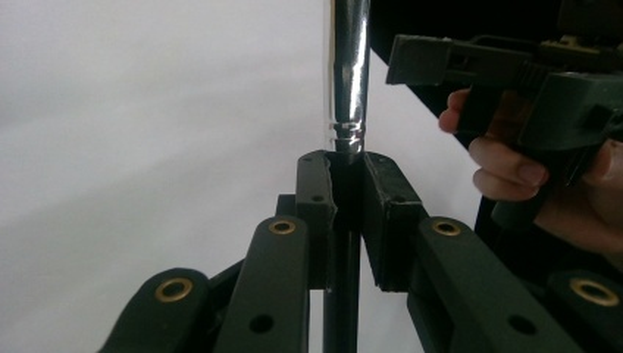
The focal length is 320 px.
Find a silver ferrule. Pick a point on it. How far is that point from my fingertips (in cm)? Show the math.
Where the fingertips would meet: pixel (340, 182), depth ≈ 11.2 cm
Silver ferrule: pixel (353, 58), depth ≈ 8.1 cm
Forward = object depth − fingertip depth = 8.1 − 11.2 = -3.1 cm
Right of the fingertips ≈ 0.1 cm
Down from the fingertips ≈ -3.2 cm
Total distance = √(forward² + right² + down²) = √((-3.1)² + 0.1² + (-3.2)²) = 4.5 cm
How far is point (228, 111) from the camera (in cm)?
23.5
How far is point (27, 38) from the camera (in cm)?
17.5
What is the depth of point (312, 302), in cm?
19.1
